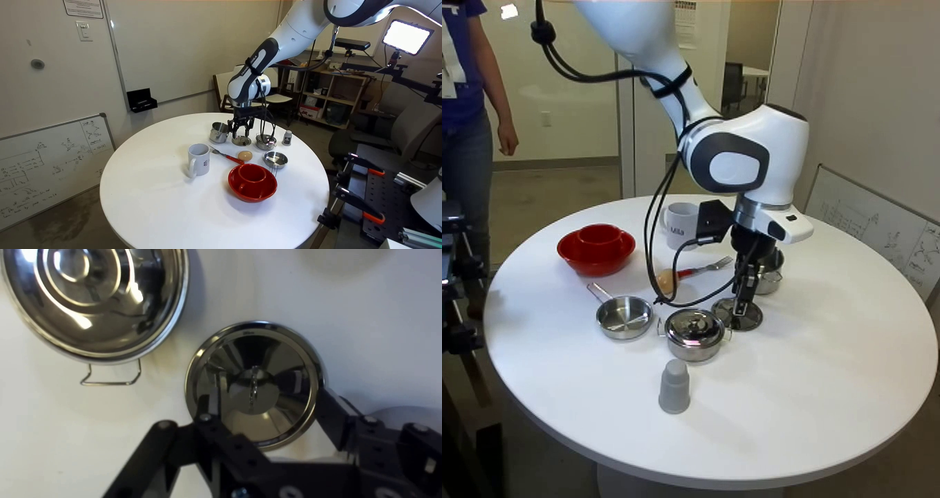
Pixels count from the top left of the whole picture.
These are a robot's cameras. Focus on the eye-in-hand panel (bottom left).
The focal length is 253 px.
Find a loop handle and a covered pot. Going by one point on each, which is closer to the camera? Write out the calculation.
Loop handle: at (254, 387), depth ≈ 17.8 cm
Covered pot: at (97, 301), depth ≈ 13.0 cm
Compare the depths: 13.0 < 17.8
Closer: covered pot
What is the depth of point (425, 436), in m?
0.110
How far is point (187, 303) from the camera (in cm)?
16.7
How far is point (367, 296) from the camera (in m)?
0.161
